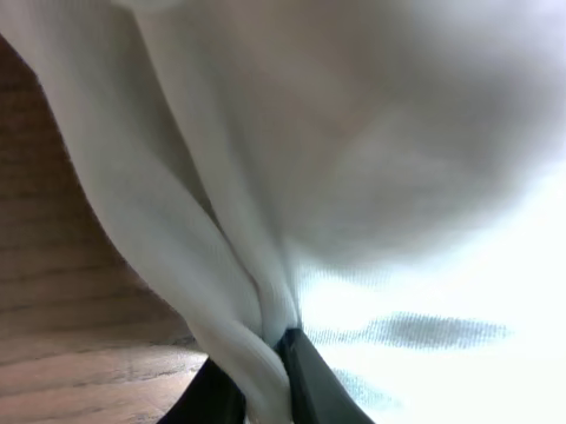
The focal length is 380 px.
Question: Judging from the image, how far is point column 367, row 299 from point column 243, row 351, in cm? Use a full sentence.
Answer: Measured point to point, point column 367, row 299 and point column 243, row 351 are 3.4 centimetres apart.

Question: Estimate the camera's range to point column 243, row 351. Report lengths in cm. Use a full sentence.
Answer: Relative to the camera, point column 243, row 351 sits at a depth of 7.9 centimetres.

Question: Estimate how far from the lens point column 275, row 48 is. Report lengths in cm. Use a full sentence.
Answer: From the look of it, point column 275, row 48 is 6.8 centimetres from the camera.

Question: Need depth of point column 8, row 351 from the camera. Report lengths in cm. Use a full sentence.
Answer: The scene depth at point column 8, row 351 is 8.0 centimetres.

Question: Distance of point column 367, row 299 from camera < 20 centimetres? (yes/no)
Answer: yes

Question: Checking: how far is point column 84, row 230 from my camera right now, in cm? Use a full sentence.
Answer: The camera is separated from point column 84, row 230 by 7.4 centimetres.

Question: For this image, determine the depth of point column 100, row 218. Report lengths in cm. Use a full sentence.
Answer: In camera coordinates, point column 100, row 218 has a depth of 7.3 centimetres.

